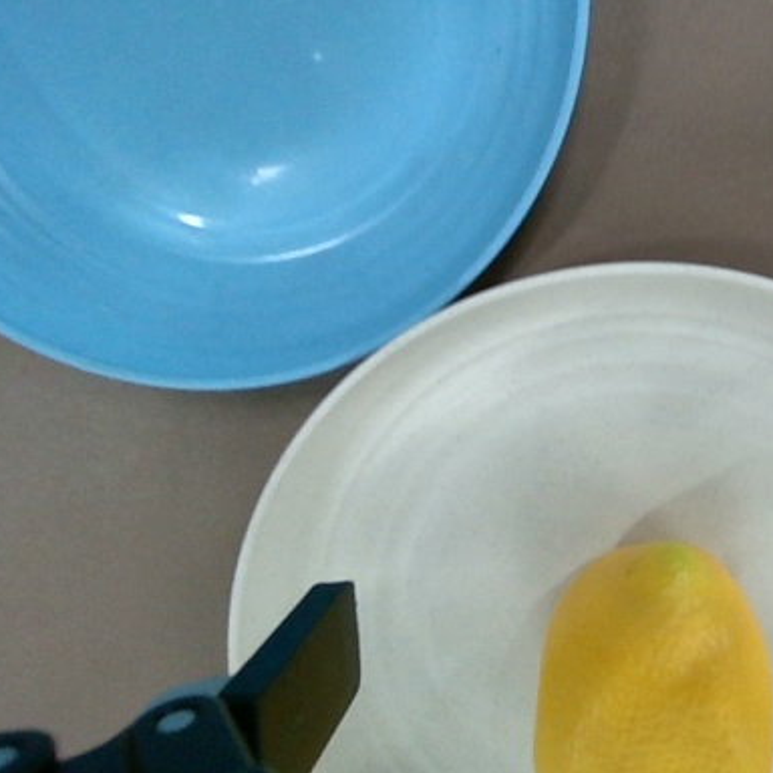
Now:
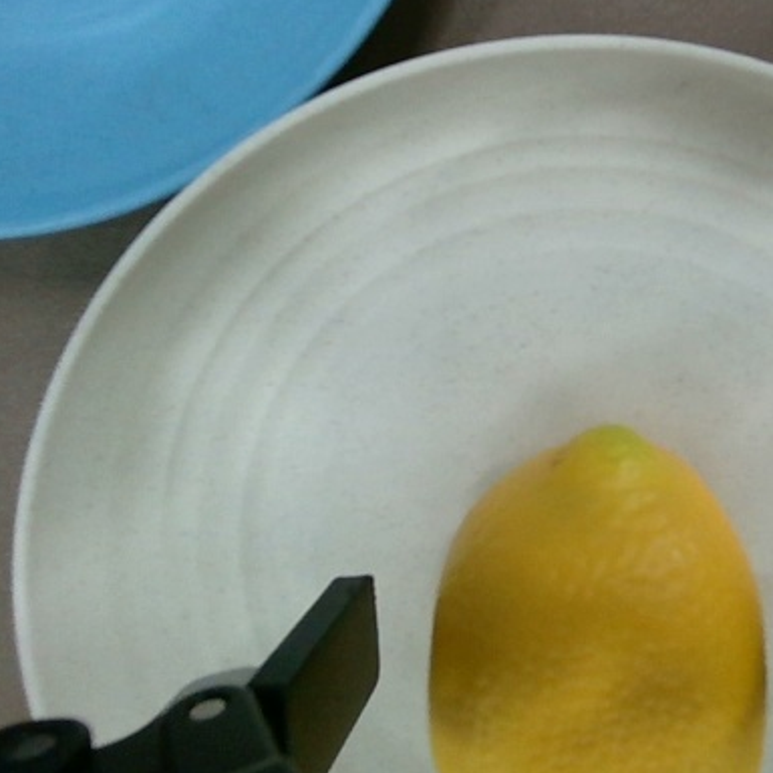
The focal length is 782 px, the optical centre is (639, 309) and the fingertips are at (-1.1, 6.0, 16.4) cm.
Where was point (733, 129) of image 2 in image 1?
[764, 317]
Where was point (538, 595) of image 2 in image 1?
[618, 673]
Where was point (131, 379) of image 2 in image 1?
[310, 485]
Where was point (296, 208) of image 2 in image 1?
[433, 362]
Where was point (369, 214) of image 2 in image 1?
[485, 364]
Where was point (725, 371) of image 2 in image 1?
[750, 484]
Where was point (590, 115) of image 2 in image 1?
[657, 301]
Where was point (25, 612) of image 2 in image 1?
[235, 652]
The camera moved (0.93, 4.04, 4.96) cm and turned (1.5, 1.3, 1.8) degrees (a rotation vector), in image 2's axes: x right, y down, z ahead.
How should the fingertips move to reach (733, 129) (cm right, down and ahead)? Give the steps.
Same point in image 1: (764, 317)
Lens distortion: small
Without the rotation = (764, 317) rotated by (-1.5, -1.3, -1.8) degrees = (746, 334)
Parallax in y = 334 − 129 = 205 px
Pixels from centre = 334 − 309 = 25 px
Depth = (focal length × move down − pixels from centre × move ahead) / parallax = (782 × 4.04 − 25 × 4.96) / 205 = (3159.28 − 124) / 205 = 3035.28 / 205 = 14.8 cm
Right of the camera = (x − centre x) × depth / focal length = (733 − 639) × 14.8 / 782 = 1.8 cm
Down from the camera = (y − centre y) × depth / focal length = (129 − 309) × 14.8 / 782 = -3.4 cm
Offset = (right, down, depth) − fingertips = (1.8, -3.4, 14.8) − (-1.1, 6.0, 16.4) = (2.9, -9.4, -1.6) cm
Would the fingertips close on that exact spot? no
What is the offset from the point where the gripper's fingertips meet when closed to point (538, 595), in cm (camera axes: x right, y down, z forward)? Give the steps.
Same point in image 1: (618, 673)
Lens distortion: small
Without the rotation = (618, 673) rotated by (-1.5, -1.3, -1.8) degrees = (612, 699)
Parallax in y = 699 − 595 = 104 px
Pixels from centre = 699 − 309 = 390 px
Depth = (focal length × move down − pixels from centre × move ahead) / parallax = (782 × 4.04 − 390 × 4.96) / 104 = (3159.28 − 1934.4) / 104 = 1224.88 / 104 = 11.8 cm
Right of the camera = (x − centre x) × depth / focal length = (538 − 639) × 11.8 / 782 = -1.5 cm
Down from the camera = (y − centre y) × depth / focal length = (595 − 309) × 11.8 / 782 = 4.3 cm
Offset = (right, down, depth) − fingertips = (-1.5, 4.3, 11.8) − (-1.1, 6.0, 16.4) = (-0.4, -1.7, -4.6) cm
Would the fingertips close on that exact spot? no
